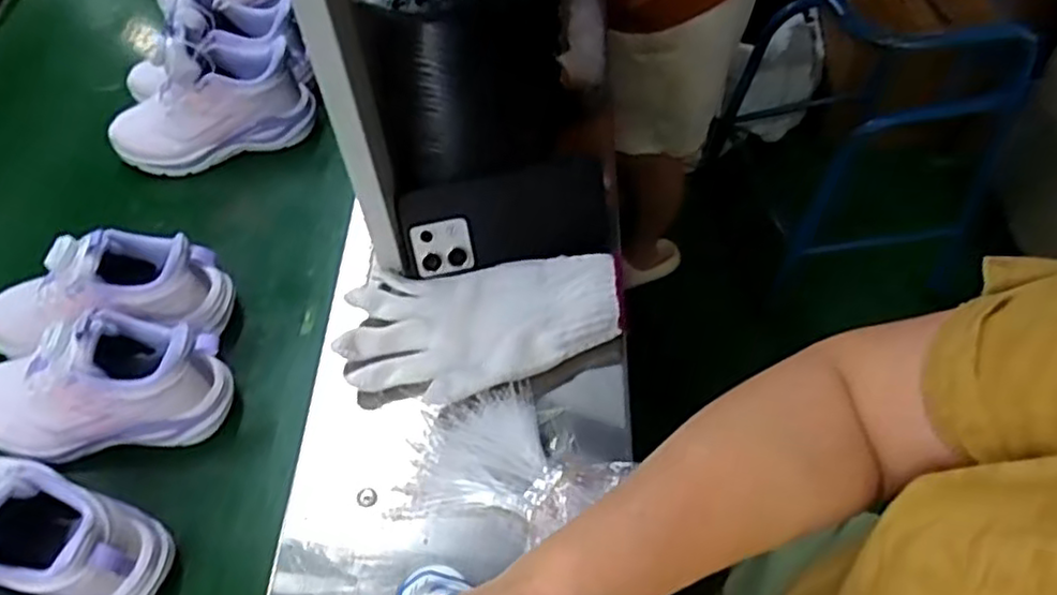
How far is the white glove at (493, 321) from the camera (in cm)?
54.9
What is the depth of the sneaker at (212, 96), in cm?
73.0
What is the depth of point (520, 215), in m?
0.59
